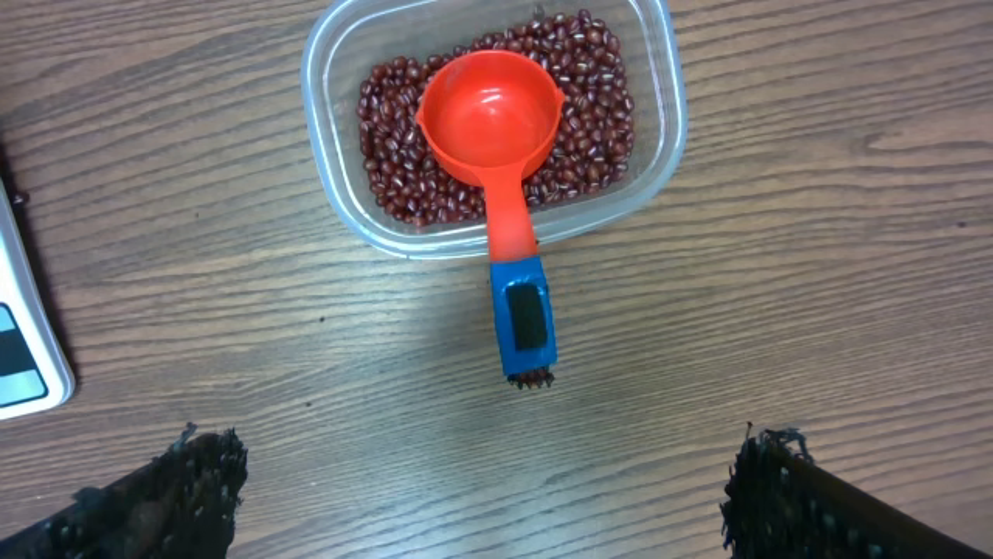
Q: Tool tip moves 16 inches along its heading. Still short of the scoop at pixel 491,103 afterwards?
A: No
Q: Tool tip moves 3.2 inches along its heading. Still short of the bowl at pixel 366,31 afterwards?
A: Yes
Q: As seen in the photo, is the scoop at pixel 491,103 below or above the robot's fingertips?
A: Above
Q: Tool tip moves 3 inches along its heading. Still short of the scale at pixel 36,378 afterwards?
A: Yes
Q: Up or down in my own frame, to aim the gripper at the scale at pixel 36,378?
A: Down
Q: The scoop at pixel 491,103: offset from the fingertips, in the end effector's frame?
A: 2 millimetres to the left, then 46 millimetres up, then 191 millimetres forward
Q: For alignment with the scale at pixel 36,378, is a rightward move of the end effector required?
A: No
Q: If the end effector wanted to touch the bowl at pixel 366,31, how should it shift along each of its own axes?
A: 56 millimetres to the left, then 78 millimetres up, then 172 millimetres forward
